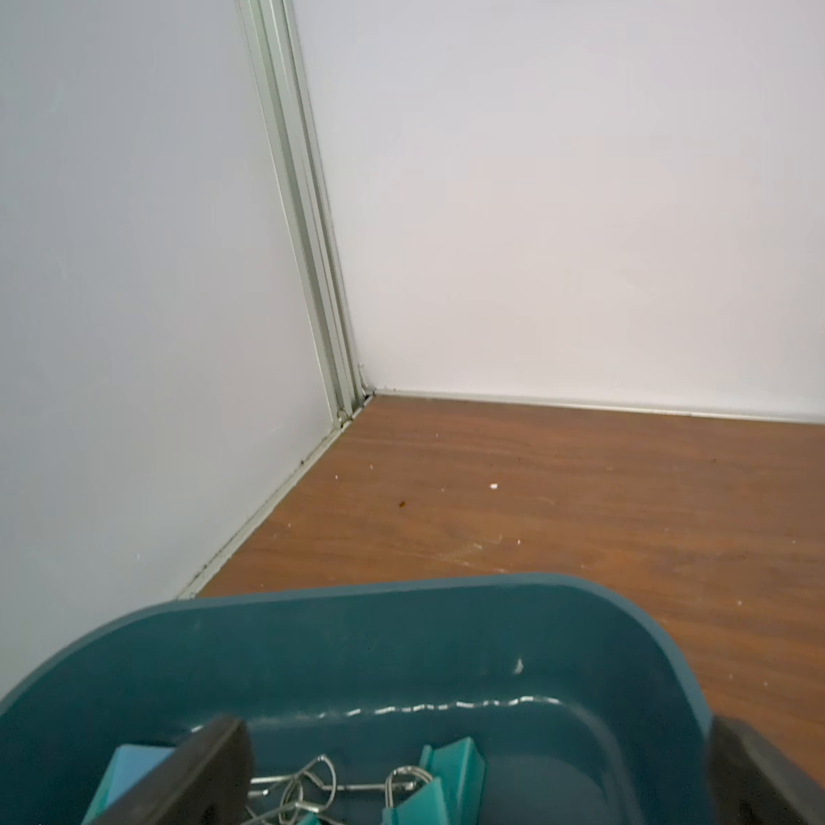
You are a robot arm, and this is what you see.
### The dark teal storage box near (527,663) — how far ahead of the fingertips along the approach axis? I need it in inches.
3.6 inches

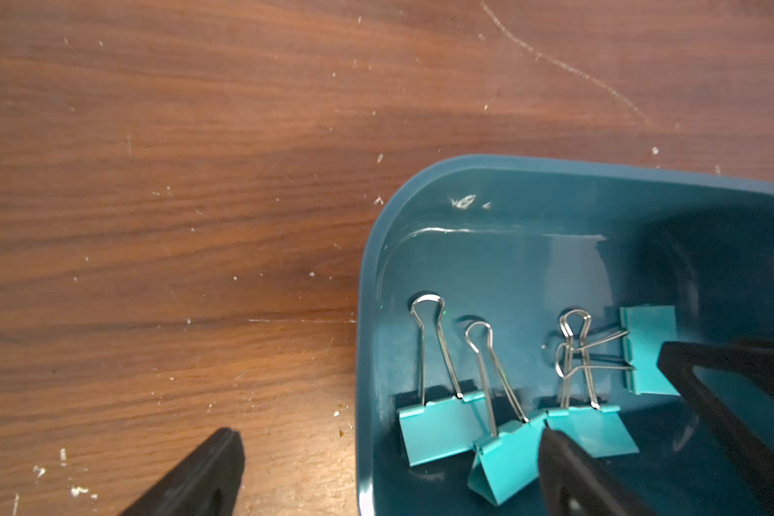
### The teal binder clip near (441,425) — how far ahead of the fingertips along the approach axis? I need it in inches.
2.1 inches

